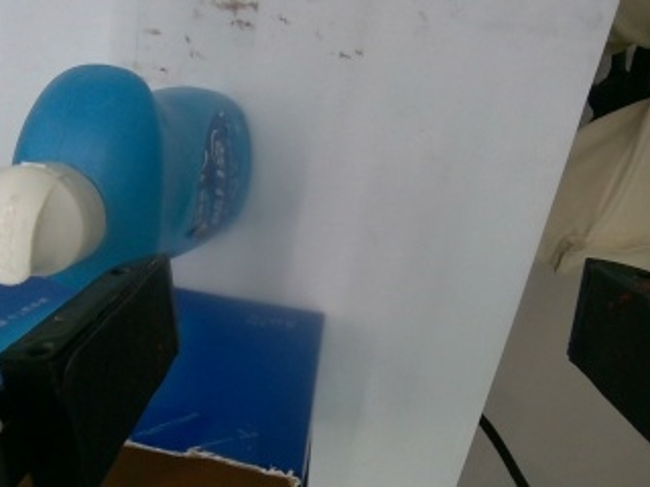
camera-to-bottle located at (161,163) distance	6.6 inches
farther item, the box located at (232,386) vs the white cap located at (33,224)	the box
the surface at (250,86) or the surface at (45,147) farther away	the surface at (250,86)
distance from camera to the surface at (376,138)	12.1 inches
the surface at (267,102) depth estimate	11.8 inches
distance camera to the surface at (287,128)	12.0 inches
the surface at (299,400) or the surface at (403,297) farther away	the surface at (403,297)
direct distance the bottle located at (161,163)–the box located at (232,386)	4.5 inches
